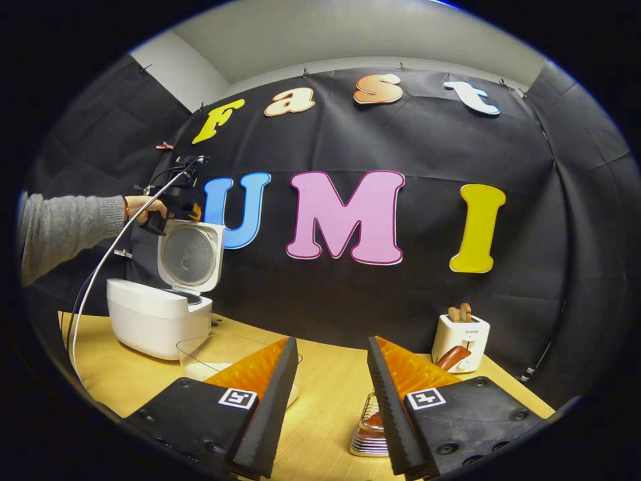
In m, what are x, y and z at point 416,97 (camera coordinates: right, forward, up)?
(0.359, 0.591, 0.637)

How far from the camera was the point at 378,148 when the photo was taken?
1.991ft

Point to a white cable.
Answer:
(94, 274)

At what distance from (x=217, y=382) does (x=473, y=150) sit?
2.643 feet

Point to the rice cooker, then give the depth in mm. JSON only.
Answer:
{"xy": [157, 316], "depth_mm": 326}

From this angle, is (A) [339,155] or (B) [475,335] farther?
(A) [339,155]

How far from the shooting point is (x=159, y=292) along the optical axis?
0.367 metres

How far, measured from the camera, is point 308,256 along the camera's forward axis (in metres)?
0.655

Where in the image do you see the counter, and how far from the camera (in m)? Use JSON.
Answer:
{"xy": [327, 381], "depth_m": 0.406}

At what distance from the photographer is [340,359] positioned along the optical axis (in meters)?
0.544

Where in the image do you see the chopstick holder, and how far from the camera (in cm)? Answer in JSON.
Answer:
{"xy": [461, 341], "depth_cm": 37.1}

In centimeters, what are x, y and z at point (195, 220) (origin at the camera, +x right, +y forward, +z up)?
(-38.2, 57.7, 7.3)

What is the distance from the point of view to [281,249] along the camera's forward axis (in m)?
0.683

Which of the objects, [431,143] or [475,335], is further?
[431,143]

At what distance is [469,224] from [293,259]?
0.553m

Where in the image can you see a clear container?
(214, 353)

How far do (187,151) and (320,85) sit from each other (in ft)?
2.508

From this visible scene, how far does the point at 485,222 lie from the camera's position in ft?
1.601

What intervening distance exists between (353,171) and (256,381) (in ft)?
2.097

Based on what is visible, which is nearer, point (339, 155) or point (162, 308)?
point (162, 308)

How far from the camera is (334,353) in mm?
590

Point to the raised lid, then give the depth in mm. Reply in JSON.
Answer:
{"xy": [190, 256], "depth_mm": 581}

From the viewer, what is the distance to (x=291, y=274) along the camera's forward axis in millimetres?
682
